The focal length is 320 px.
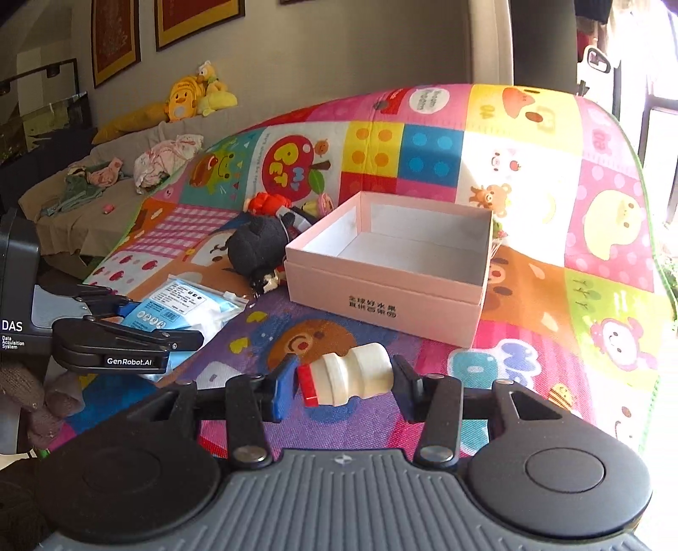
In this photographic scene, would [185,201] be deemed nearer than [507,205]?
No

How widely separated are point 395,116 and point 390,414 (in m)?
0.469

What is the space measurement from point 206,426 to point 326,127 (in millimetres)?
515

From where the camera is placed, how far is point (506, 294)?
0.339 meters

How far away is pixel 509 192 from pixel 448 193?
103 mm

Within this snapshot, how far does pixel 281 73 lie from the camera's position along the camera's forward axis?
3.995 feet

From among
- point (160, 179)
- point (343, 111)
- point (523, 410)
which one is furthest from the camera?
point (160, 179)

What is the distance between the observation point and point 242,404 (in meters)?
0.076

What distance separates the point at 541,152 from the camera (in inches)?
15.48

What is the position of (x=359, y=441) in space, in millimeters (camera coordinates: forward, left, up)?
(212, -12, -113)

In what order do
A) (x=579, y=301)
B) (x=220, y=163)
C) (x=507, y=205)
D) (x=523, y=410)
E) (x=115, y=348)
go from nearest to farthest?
(x=523, y=410) → (x=115, y=348) → (x=579, y=301) → (x=507, y=205) → (x=220, y=163)

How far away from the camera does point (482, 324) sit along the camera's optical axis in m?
0.302

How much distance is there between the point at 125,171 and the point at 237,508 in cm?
216.6

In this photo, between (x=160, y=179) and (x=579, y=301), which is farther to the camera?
(x=160, y=179)

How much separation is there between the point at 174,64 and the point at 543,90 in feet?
6.245

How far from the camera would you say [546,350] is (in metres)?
0.268

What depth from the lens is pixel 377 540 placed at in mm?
36

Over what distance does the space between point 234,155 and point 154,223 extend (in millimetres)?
243

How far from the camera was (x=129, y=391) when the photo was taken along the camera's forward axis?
24.4 centimetres

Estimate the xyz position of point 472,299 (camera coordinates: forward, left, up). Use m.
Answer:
(0.251, -0.109, -0.011)

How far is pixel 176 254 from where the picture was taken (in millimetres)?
476

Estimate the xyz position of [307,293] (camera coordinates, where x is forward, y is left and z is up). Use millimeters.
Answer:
(334, 38, -8)

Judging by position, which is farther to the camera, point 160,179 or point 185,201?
point 160,179
